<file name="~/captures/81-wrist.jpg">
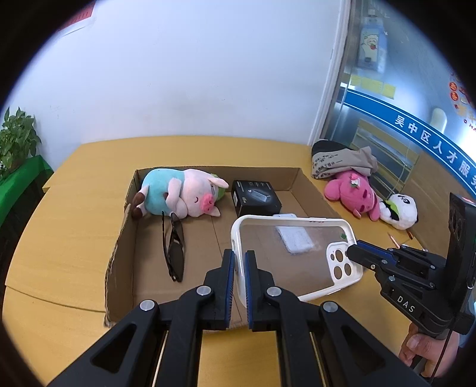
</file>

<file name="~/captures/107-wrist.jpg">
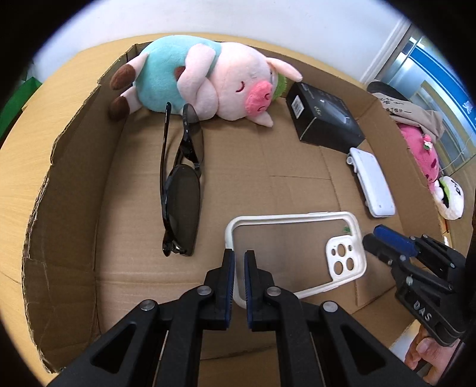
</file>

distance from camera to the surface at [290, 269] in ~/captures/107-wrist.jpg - 154 mm
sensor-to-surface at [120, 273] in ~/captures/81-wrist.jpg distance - 222 mm
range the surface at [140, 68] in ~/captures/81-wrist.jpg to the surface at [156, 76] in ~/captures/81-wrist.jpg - 91 mm
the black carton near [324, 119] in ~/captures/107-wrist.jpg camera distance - 193 mm
